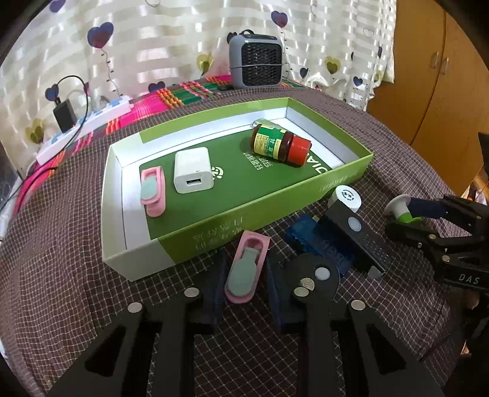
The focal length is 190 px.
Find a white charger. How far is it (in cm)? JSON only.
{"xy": [193, 174], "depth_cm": 14.4}
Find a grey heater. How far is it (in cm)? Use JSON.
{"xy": [255, 62], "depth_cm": 28.6}
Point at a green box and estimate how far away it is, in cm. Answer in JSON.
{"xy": [336, 180], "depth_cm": 14.4}
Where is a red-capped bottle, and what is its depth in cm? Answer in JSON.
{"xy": [280, 143], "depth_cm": 16.4}
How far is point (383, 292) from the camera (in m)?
0.105
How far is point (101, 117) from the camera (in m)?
0.266
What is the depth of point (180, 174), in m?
0.143
